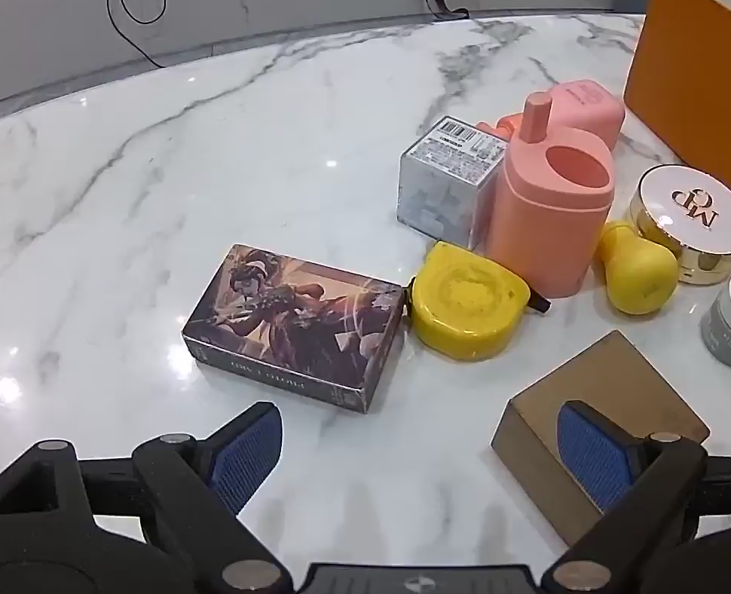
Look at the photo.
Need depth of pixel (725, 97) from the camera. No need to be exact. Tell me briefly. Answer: The camera is separated from pixel (725, 97) by 26 centimeters.
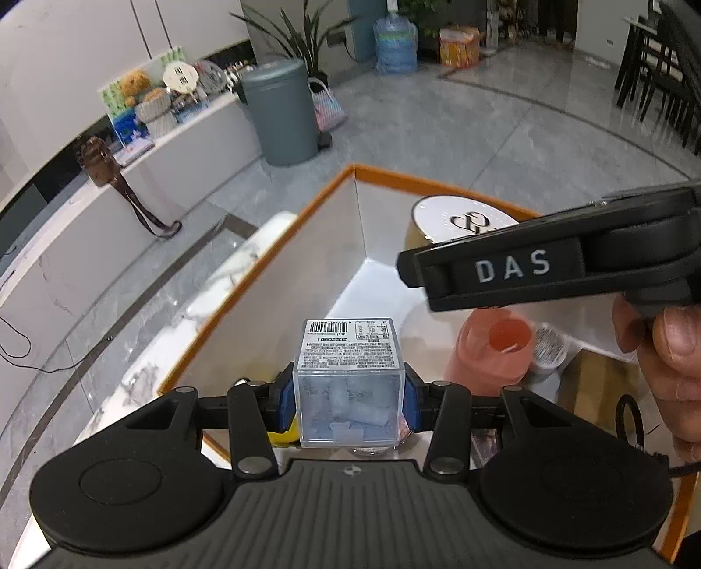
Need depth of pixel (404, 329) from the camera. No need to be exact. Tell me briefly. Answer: The camera is separated from pixel (404, 329) by 27 centimeters.
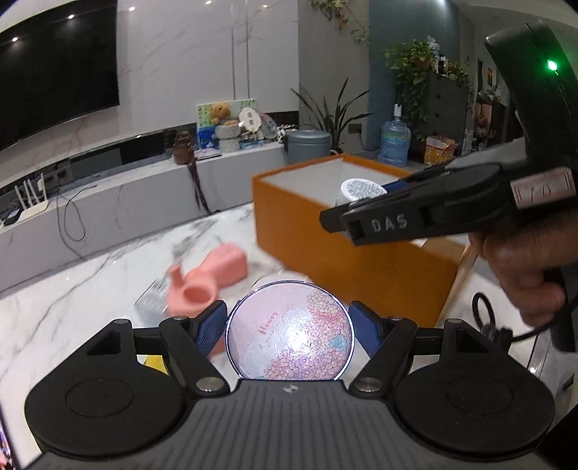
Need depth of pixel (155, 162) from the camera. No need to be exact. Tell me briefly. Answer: The camera is separated from pixel (155, 162) by 137 centimeters.
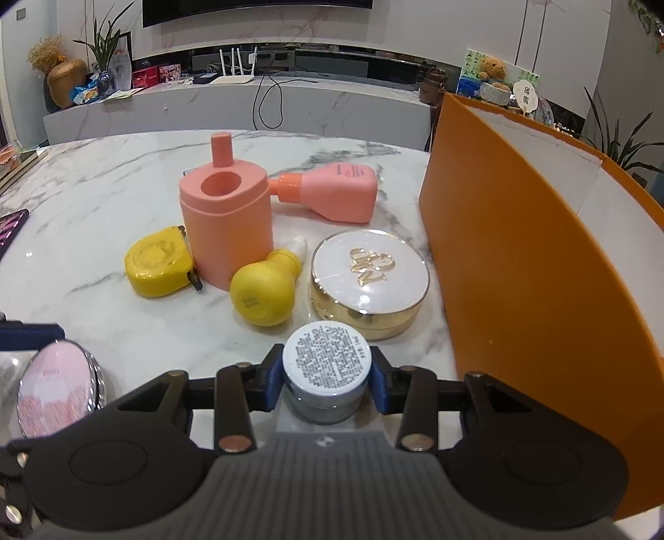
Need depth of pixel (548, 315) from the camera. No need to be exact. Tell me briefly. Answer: The camera is separated from pixel (548, 315) by 9 centimeters.
